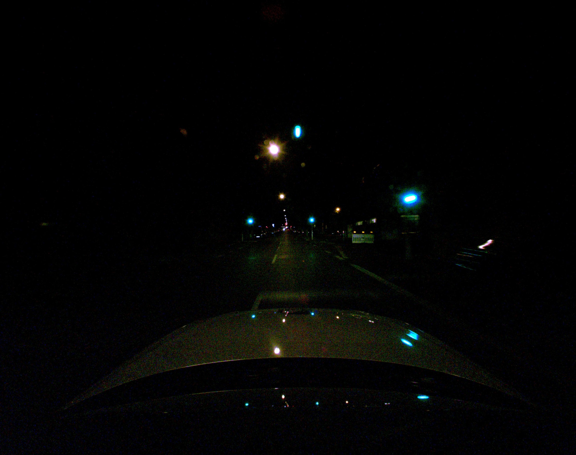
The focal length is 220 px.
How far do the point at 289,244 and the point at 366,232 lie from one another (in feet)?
36.6

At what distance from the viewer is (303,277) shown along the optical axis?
678cm

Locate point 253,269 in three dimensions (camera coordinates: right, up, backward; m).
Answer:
(-1.50, -1.66, -8.30)

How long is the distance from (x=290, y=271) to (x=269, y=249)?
8.90 metres

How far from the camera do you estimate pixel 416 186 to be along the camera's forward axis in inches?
369

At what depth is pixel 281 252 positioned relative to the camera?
46.2 feet

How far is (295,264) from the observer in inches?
370

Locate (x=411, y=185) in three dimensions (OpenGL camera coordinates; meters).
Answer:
(5.12, 1.73, -9.25)

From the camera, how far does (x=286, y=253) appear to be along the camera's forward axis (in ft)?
44.7

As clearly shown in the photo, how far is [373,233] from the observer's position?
2510 cm

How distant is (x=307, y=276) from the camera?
22.8ft

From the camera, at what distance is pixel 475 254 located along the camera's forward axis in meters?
3.13

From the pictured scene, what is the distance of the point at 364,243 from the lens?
20.9m

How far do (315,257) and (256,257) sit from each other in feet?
11.0

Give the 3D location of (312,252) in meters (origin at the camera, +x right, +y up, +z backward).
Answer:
(1.35, -1.70, -14.32)
